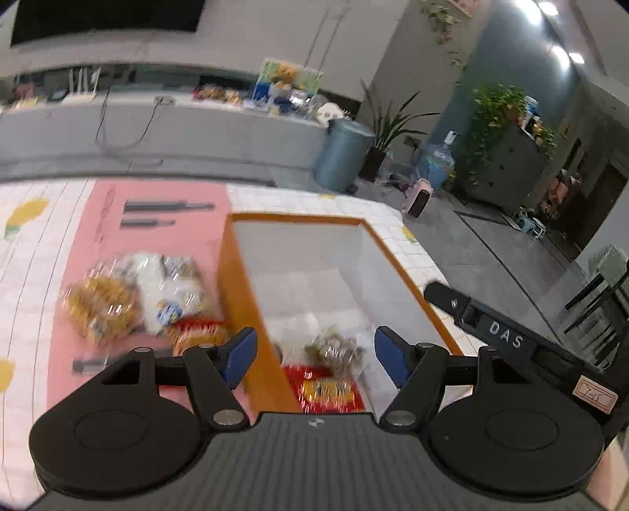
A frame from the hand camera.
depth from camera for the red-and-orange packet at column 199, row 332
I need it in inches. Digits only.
11.3
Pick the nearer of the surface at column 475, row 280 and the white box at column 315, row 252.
white box at column 315, row 252
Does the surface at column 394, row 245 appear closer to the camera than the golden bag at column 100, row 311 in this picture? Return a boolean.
False
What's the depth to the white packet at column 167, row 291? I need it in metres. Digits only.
0.283
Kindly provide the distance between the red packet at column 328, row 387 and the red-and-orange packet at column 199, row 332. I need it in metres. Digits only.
0.153
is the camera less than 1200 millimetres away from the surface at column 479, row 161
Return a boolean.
False
